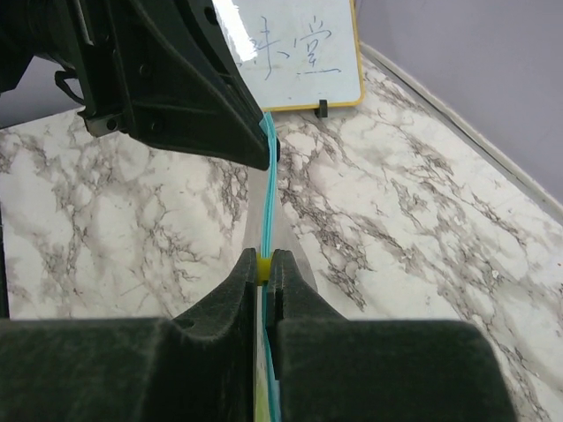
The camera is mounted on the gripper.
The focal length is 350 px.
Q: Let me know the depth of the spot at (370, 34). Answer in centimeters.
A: around 76.5 cm
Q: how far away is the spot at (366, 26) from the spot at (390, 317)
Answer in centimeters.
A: around 64.6 cm
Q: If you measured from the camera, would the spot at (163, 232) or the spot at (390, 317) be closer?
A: the spot at (390, 317)
